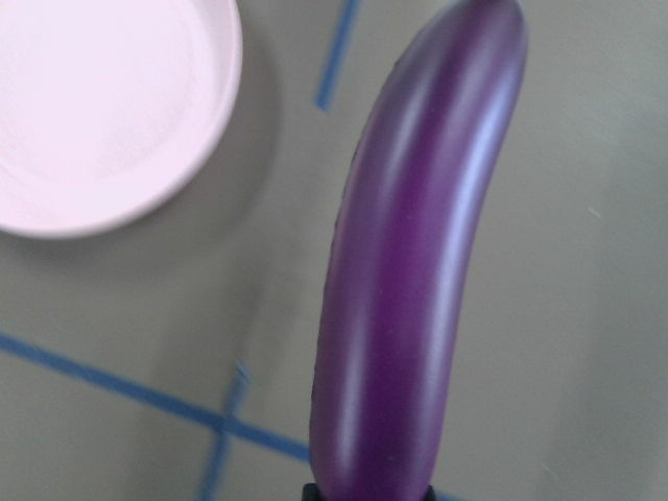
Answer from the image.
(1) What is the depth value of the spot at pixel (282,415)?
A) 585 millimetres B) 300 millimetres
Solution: B
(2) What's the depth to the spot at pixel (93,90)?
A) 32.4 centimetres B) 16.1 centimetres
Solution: A
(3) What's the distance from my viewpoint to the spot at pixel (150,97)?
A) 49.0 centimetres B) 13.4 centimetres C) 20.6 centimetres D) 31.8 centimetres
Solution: D
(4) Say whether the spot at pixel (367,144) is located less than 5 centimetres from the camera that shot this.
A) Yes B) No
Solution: B
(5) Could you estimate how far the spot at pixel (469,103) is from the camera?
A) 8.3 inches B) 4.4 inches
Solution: B
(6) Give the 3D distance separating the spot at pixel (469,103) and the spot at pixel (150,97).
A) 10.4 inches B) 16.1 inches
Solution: A
